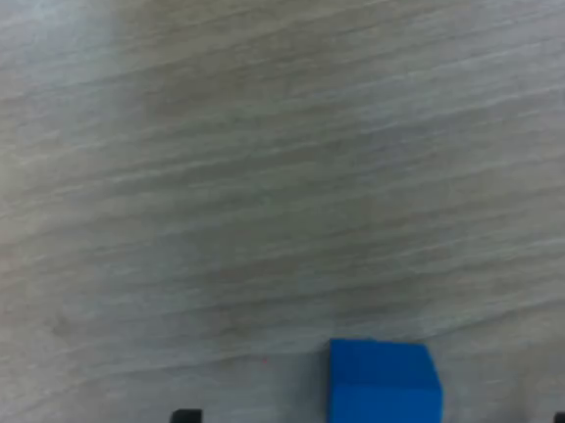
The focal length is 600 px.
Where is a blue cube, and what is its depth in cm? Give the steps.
Pixel: (385, 385)
Endpoints: (330, 394), (441, 394)
Apparent size = 441 - 330 = 111 px
True size ≈ 2.5 cm
Distance = focal length * true size / apparent size = 600 * 2.5 / 111 = 13.5 cm
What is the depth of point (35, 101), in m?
0.160
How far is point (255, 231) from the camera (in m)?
0.160
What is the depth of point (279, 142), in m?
0.155
